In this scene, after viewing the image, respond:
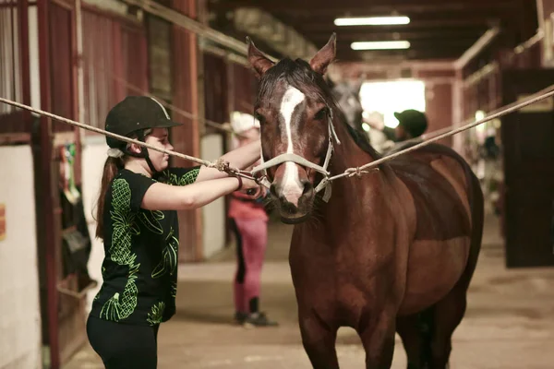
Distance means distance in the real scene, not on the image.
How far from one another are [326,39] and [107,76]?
77.9 ft

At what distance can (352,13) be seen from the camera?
27299mm

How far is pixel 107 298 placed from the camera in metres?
5.07

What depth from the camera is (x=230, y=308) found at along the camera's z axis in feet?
42.2

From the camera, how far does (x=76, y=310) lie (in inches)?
398

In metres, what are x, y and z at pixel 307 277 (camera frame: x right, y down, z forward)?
(0.12, 0.37, 5.81)

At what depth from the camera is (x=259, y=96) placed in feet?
17.2

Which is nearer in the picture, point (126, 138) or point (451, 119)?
point (126, 138)

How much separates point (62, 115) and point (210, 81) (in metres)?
10.9

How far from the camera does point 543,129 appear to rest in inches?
628

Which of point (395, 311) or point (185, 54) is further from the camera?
point (185, 54)

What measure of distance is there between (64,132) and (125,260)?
15.9 ft

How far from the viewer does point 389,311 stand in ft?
19.3

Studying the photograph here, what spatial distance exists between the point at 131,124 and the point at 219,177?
646mm

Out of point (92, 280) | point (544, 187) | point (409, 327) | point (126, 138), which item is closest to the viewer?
point (126, 138)

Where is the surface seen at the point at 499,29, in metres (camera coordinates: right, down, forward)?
(4.22, -2.92, 27.68)

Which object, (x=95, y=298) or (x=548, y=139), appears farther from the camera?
(x=548, y=139)

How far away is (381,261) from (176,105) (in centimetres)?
1141

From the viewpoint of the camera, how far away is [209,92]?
20.4 m

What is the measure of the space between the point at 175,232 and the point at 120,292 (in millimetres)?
393

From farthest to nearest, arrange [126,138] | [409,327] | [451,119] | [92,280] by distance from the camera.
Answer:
[451,119] → [92,280] → [409,327] → [126,138]

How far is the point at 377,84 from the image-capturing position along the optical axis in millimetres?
53234

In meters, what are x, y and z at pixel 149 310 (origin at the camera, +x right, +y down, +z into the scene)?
(-0.44, 0.44, 5.08)
